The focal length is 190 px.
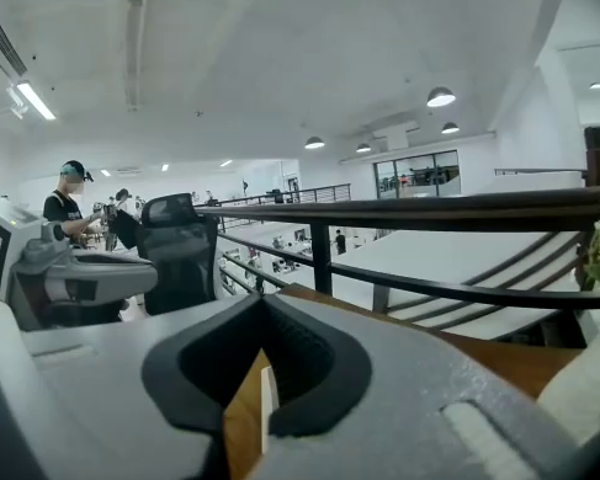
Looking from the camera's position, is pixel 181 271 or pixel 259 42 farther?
pixel 259 42

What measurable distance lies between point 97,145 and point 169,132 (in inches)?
64.97

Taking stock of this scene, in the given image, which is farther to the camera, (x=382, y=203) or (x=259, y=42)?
(x=259, y=42)

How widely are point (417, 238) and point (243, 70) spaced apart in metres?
3.745

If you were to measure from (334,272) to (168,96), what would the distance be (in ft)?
14.521

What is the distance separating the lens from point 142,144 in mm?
2717

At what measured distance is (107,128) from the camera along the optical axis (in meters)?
2.049

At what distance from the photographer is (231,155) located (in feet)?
13.773

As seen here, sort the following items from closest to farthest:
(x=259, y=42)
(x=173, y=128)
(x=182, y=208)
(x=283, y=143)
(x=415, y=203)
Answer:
(x=415, y=203), (x=182, y=208), (x=259, y=42), (x=173, y=128), (x=283, y=143)

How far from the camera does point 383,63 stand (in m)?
2.492

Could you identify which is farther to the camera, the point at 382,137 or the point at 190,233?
the point at 382,137

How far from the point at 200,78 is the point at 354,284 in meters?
4.191

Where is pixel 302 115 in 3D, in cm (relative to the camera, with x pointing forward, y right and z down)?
(449.5, 18.9, -348.1)

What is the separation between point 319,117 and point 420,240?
15.514 ft

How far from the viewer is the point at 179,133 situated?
3121mm

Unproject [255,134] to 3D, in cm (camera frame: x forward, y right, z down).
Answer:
(429.7, -111.8, -280.0)

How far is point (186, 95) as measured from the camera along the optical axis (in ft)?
8.521

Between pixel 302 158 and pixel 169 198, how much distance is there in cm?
548.0

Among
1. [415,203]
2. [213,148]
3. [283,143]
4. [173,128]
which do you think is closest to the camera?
[415,203]

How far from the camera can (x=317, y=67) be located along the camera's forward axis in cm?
259.3

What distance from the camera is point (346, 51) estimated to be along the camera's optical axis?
2.200m

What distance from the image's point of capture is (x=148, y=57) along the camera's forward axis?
1307 mm

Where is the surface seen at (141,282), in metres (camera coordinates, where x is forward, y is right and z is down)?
(0.138, -0.148, 0.048)
